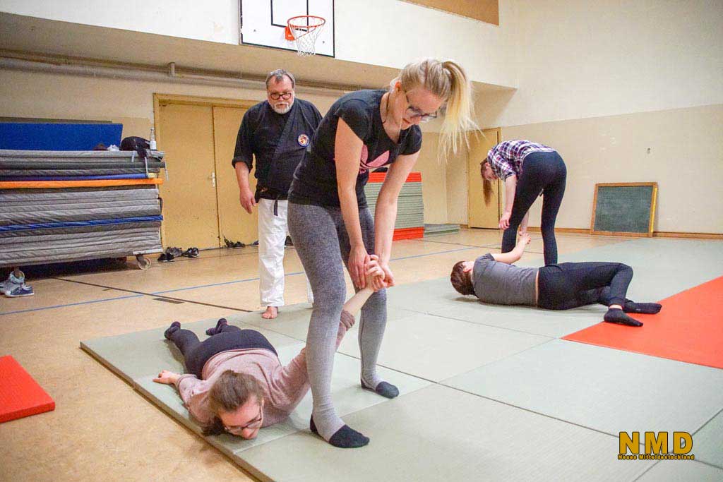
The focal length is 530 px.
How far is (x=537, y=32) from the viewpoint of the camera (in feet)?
29.3

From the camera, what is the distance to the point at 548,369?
2309 millimetres

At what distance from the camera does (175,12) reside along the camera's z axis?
5.49 meters

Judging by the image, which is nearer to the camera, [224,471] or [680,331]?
[224,471]

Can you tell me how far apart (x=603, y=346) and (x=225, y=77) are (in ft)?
20.6

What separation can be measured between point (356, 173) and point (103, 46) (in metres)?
5.43

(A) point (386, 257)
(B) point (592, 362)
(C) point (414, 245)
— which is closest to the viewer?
(A) point (386, 257)

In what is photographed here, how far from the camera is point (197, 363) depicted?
224cm

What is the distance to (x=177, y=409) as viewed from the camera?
6.65 feet

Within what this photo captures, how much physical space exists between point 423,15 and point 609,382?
22.7 ft

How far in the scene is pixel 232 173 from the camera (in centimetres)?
806

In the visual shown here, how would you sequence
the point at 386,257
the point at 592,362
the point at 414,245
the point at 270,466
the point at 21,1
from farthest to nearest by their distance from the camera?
the point at 414,245 → the point at 21,1 → the point at 592,362 → the point at 386,257 → the point at 270,466

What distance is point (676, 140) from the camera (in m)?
7.52

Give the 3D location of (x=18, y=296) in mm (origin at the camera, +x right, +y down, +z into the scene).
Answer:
(-2925, 476, 4520)

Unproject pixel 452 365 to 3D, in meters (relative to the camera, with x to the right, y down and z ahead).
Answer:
(0.42, 0.57, 2.42)

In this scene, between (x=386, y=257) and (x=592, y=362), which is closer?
(x=386, y=257)

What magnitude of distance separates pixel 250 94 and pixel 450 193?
460 cm

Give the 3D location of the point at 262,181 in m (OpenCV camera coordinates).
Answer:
(-0.64, -0.38, 3.41)

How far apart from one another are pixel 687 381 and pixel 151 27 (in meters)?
5.45

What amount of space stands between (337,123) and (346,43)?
220 inches

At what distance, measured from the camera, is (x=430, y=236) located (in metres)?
8.96

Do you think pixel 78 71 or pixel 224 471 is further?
pixel 78 71

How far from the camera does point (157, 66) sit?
22.6ft
